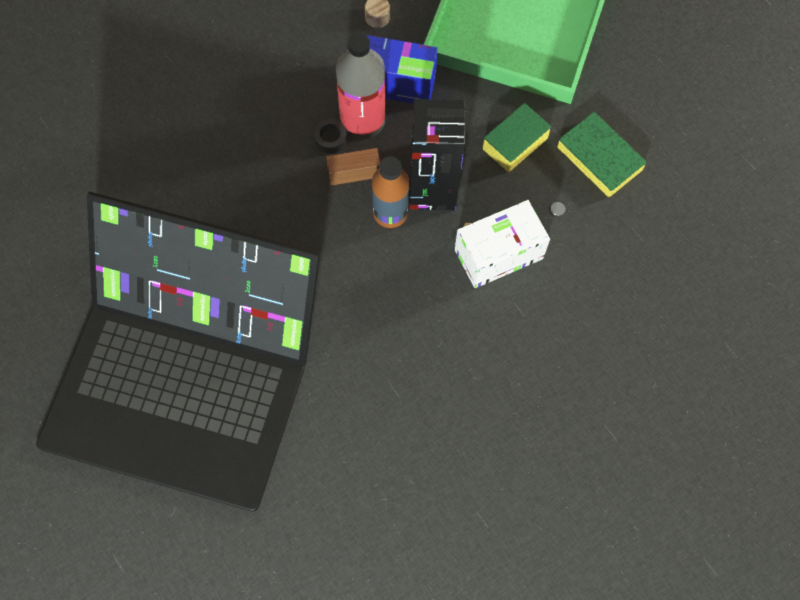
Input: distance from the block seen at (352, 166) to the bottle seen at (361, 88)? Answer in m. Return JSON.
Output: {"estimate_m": 0.13}
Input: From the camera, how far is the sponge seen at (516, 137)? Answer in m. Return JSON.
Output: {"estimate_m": 1.56}
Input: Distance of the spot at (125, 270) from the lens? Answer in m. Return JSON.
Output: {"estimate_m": 1.43}
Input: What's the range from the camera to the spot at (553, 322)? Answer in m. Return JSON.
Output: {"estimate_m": 1.50}
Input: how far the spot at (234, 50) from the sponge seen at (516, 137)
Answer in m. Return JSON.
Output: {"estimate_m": 0.47}
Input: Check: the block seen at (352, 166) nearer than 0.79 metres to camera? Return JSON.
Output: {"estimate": false}
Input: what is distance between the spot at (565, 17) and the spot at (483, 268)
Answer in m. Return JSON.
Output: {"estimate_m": 0.49}
